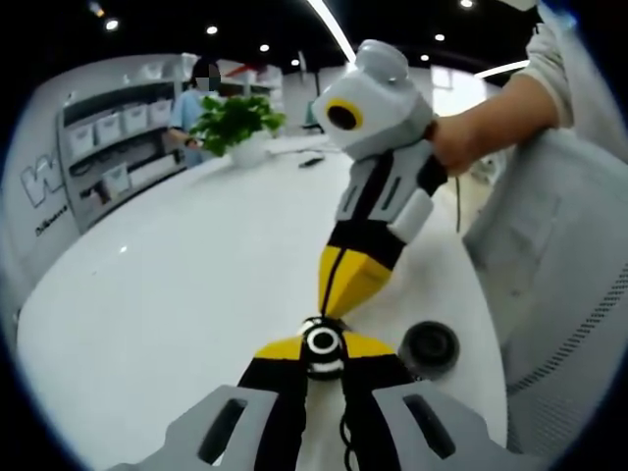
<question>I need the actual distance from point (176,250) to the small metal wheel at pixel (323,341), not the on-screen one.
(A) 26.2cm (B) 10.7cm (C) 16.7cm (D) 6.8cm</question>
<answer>(A) 26.2cm</answer>
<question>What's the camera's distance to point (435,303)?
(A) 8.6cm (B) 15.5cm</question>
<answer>(B) 15.5cm</answer>
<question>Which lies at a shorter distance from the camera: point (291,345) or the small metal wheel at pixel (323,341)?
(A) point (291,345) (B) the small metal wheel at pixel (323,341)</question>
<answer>(A) point (291,345)</answer>
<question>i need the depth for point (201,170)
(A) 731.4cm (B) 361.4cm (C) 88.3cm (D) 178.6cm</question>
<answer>(C) 88.3cm</answer>
